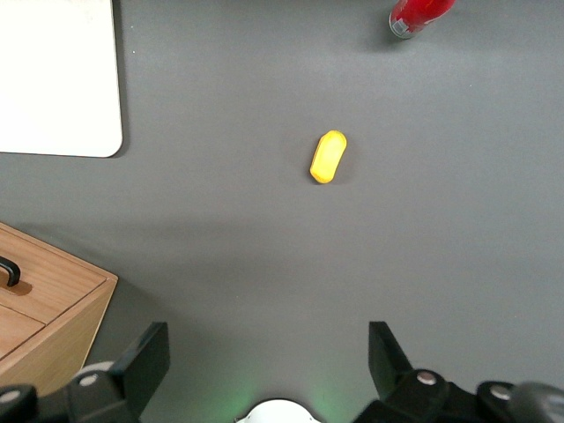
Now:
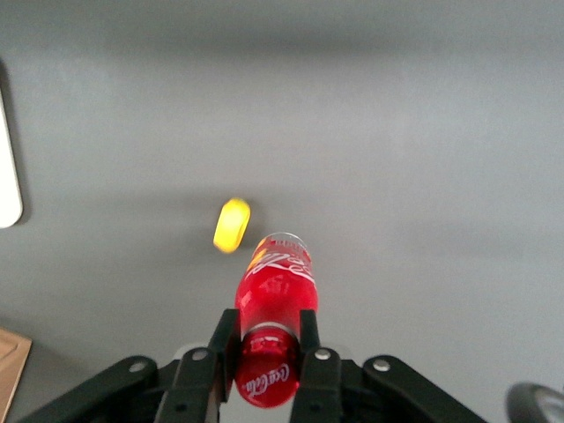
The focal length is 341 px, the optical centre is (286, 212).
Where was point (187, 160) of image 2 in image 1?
[287, 92]
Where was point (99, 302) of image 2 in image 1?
[186, 237]
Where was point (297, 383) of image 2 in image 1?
on the gripper
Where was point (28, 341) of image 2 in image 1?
[115, 277]
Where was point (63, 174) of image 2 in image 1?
[164, 105]
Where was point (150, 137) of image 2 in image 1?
[253, 68]
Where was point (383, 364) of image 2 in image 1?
on the gripper
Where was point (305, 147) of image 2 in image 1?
[403, 81]
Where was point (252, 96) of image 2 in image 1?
[356, 29]
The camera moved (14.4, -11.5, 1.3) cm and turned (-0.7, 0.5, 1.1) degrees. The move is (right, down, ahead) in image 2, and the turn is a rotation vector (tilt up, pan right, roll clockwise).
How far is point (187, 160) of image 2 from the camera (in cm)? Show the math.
Match in image 1: (287, 92)
Lens distortion: small
Corrected for the turn = (287, 92) rotated by (0.7, -0.5, -1.1) degrees = (282, 87)
Shift in x = 282 - 187 = 95 px
Pixels from centre = 282 - 286 = -4 px
Depth = (focal length * move right - pixels from centre * move ahead) / shift = (341 * 14.4 - (-4) * 1.3) / 95 = (4910.4 - (-5.2)) / 95 = 4915.6 / 95 = 51.7 cm
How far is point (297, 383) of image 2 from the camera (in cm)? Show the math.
Match in image 1: it moves with the camera, so can't triangulate
Depth by eye ≈ 13.2 cm
